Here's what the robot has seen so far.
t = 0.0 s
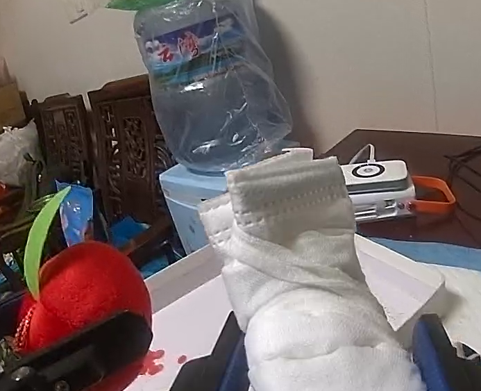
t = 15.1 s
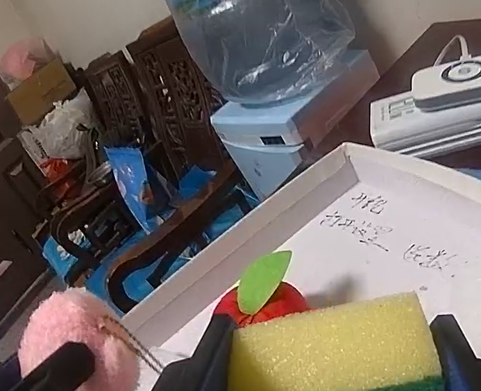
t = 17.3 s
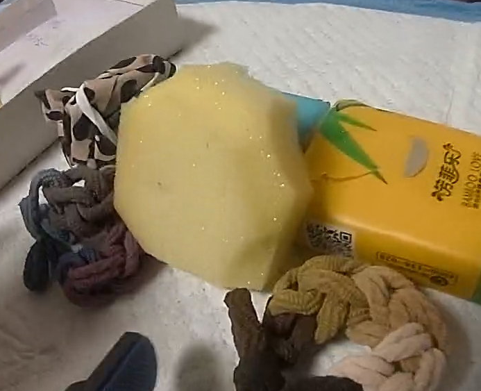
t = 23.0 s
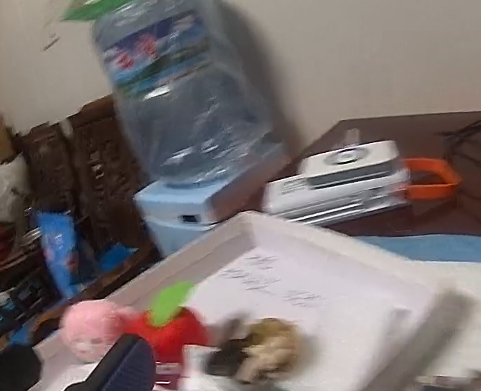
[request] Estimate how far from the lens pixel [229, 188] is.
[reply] 805 millimeters
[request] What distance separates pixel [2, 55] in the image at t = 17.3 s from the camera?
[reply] 372 millimeters
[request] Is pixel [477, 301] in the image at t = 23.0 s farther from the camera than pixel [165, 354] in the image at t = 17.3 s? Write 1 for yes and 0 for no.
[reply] 1
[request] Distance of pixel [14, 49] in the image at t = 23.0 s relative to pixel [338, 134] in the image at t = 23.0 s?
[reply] 1702 millimeters
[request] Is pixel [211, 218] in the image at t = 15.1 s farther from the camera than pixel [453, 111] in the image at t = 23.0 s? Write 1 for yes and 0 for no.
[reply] 1
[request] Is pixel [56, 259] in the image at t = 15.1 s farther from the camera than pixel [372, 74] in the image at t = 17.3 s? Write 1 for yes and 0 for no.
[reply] 1
